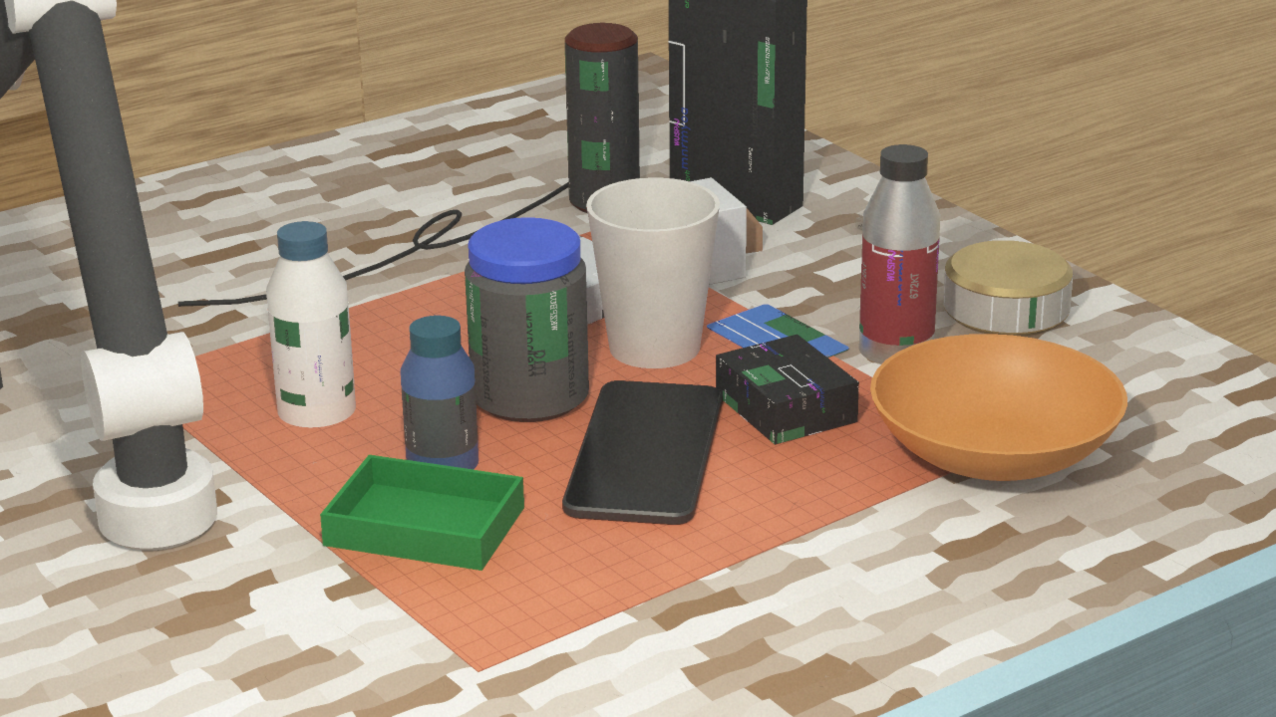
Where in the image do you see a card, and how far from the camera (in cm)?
(772,329), 160.1 cm

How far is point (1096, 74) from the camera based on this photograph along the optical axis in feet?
14.060

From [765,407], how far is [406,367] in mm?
221

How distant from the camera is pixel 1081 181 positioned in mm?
3857

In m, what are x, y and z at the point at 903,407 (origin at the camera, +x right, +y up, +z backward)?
(0.163, -0.030, -1.468)

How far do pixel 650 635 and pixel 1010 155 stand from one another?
2.783 metres

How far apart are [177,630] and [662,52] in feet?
10.543

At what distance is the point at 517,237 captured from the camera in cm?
147.2

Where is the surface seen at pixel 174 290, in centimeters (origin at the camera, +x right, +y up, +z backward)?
(-32.2, 4.8, -167.1)

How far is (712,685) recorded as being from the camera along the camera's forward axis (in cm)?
124.3

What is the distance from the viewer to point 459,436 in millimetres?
1422

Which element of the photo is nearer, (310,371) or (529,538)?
(529,538)

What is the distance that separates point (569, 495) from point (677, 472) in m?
0.068

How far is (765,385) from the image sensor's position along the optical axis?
4.819ft

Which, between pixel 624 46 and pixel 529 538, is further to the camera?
pixel 624 46

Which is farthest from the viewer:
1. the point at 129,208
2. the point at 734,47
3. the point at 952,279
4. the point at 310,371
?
the point at 734,47

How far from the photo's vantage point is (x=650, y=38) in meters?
4.482

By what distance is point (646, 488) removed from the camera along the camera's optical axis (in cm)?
140.3
